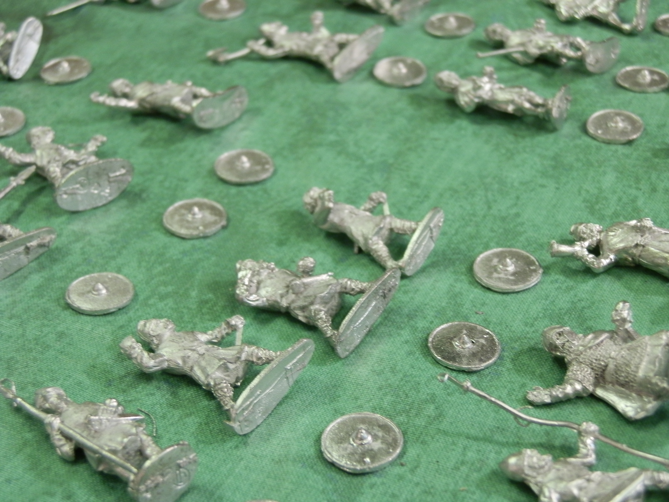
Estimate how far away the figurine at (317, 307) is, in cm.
22.1
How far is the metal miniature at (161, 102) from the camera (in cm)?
28.6
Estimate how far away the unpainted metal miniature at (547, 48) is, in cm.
30.5
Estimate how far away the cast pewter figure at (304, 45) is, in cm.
30.8
